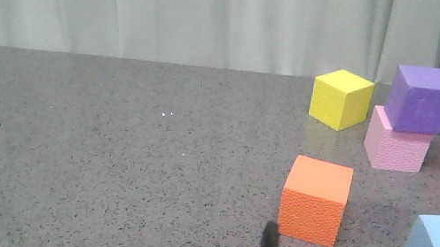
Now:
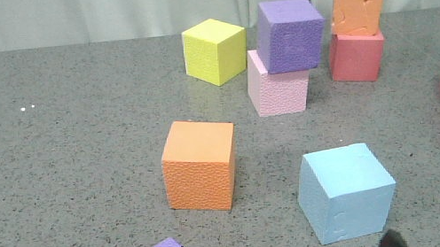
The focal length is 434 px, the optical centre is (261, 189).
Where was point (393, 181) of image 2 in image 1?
out of view
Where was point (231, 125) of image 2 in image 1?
[351, 170]
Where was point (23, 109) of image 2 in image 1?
[163, 114]
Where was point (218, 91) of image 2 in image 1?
[335, 136]
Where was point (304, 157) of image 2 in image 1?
[420, 217]
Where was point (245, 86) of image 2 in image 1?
[362, 136]
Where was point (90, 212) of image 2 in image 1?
[206, 218]
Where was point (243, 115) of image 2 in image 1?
[356, 163]
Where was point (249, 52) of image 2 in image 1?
[376, 107]
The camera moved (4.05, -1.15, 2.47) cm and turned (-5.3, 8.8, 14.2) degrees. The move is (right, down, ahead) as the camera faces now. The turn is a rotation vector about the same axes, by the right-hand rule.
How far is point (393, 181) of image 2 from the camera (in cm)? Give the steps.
Match in image 1: out of view, so can't triangulate
Depth by eye ≈ 35.9 cm
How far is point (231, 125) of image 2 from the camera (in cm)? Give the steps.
Match in image 1: (351, 170)
Lens distortion: small
Without the rotation = (351, 170) rotated by (5.3, -8.8, -14.2) degrees = (272, 117)
Disparity in x = 272 - 231 = 41 px
Pixels from centre = 272 - 261 = 11 px
Depth = (focal length · move right - pixels from centre · move ahead) / disparity = (434 · 4.05 - 11 · 2.47) / 41 = (1757.7 - 27.17) / 41 = 1730.53 / 41 = 42.2 cm
